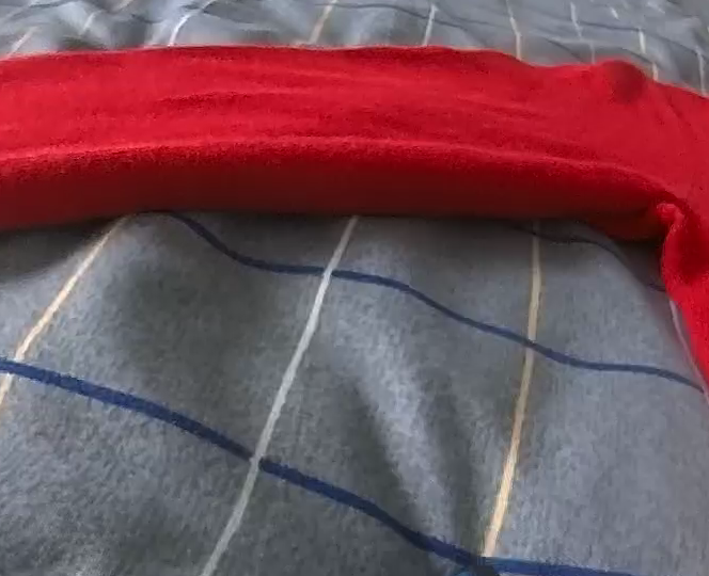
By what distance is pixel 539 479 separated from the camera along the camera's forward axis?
4.59 inches

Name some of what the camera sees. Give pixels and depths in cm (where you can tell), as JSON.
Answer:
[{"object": "grey checked blanket", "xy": [170, 447], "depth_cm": 10.5}, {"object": "red sweater", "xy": [170, 136]}]

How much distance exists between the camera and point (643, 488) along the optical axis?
11.9 cm

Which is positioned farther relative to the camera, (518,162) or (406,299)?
(518,162)

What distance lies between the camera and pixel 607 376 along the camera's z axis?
14.0cm

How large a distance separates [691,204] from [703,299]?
0.058 meters

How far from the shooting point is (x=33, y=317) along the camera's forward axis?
4.72 inches

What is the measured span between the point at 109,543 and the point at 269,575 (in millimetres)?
26

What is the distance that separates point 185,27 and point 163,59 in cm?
5.8

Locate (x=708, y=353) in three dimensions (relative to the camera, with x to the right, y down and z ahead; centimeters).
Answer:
(9.5, 1.3, 15.6)

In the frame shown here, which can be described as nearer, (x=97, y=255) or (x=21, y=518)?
(x=21, y=518)

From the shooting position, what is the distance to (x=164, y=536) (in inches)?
3.69

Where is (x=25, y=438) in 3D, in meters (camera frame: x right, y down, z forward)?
(-0.055, 0.025, 0.099)

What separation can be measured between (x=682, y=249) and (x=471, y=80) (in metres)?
0.105

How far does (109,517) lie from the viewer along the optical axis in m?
0.093

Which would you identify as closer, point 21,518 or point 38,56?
point 21,518

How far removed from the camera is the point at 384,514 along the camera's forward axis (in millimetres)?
106

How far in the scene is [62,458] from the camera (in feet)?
0.323
